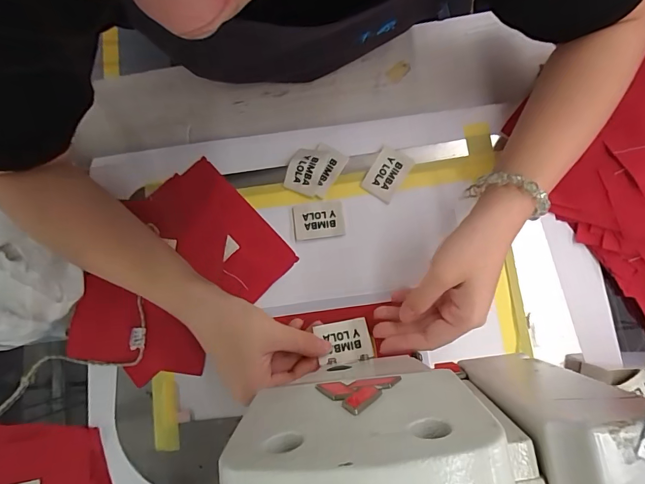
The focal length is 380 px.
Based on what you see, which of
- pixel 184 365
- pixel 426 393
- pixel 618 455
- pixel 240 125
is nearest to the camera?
pixel 618 455

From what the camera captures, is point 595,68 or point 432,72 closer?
point 595,68

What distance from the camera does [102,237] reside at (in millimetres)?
323

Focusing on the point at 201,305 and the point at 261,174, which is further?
the point at 261,174

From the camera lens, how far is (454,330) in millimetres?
288

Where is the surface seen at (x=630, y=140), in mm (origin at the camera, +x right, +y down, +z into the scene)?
(271, -89, 329)

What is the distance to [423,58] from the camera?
1.357 feet

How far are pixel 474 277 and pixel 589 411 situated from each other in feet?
0.51

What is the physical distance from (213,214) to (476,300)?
0.26m

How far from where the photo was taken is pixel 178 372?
378 millimetres

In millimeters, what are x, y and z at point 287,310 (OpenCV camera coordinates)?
(-32, 63, 352)

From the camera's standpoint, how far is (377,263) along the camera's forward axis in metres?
0.37

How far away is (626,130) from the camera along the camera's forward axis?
13.10 inches

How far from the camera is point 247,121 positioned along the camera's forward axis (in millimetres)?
432

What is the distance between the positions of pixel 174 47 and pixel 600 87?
1.162ft

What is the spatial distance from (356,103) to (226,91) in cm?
14.8

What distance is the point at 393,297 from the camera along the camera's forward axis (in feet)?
1.14

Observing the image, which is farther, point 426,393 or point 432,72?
point 432,72

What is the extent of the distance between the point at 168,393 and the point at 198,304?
136 mm

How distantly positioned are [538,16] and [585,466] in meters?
0.33

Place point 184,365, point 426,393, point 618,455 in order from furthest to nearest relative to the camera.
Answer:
point 184,365
point 426,393
point 618,455

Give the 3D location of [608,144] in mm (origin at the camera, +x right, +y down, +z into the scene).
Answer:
(259, -88, 340)

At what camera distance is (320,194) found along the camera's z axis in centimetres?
38.6
